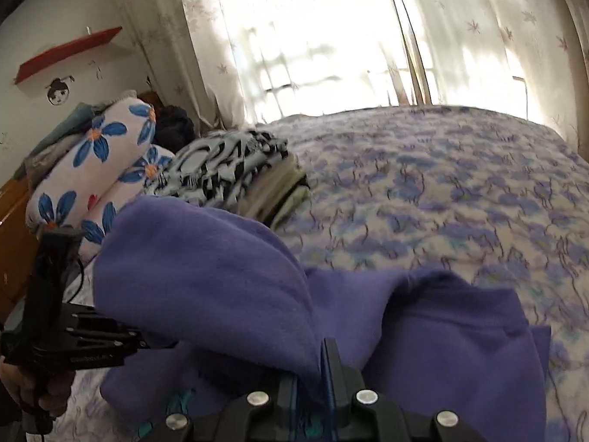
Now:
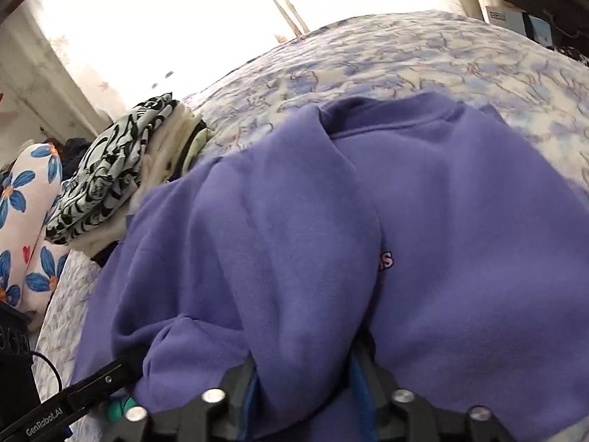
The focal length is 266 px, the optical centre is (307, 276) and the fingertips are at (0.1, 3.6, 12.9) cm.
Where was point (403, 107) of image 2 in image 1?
[478, 301]
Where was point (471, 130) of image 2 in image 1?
[516, 355]
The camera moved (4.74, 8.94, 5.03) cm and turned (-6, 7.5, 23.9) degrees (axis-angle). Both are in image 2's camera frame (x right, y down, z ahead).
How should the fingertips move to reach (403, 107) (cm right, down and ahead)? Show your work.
In image 1: (478, 301)
Lens distortion: too large to triangulate
Estimated depth ≈ 19.4 cm
Right of the camera ≈ 8.7 cm
Down from the camera ≈ -15.4 cm
Offset = (right, down, depth) − fingertips = (8.7, -15.4, 19.4) − (0.1, 3.6, 12.9) = (8.6, -19.0, 6.5) cm
Between the fingers? no
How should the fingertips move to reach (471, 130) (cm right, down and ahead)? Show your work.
In image 1: (516, 355)
Lens distortion: too large to triangulate
Estimated depth ≈ 15.0 cm
Right of the camera ≈ 12.4 cm
Down from the camera ≈ -11.1 cm
Offset = (right, down, depth) − fingertips = (12.4, -11.1, 15.0) − (0.1, 3.6, 12.9) = (12.3, -14.7, 2.1) cm
Between the fingers? no
